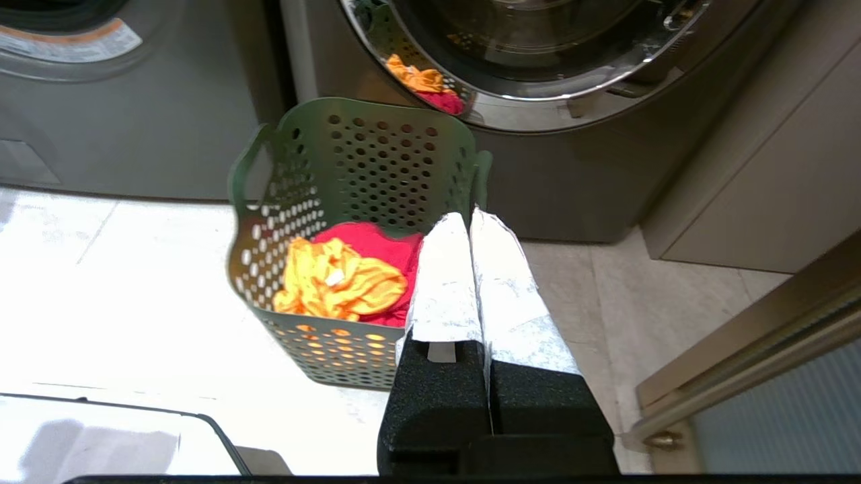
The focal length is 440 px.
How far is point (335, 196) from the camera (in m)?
0.820
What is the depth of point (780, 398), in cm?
49.5
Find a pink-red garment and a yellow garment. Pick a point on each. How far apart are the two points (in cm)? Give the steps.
Pink-red garment: pixel (446, 101), depth ≈ 66.1 cm
Yellow garment: pixel (422, 81), depth ≈ 63.8 cm
Gap across the image ≈ 4.3 cm
Depth gap = 66.1 - 63.8 = 2.3 cm
Distance = √(gap across the image² + depth gap²) = √(4.3² + 2.3²) = 4.9 cm
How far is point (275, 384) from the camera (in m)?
0.722
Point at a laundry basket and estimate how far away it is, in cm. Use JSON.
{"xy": [378, 163], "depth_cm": 76.8}
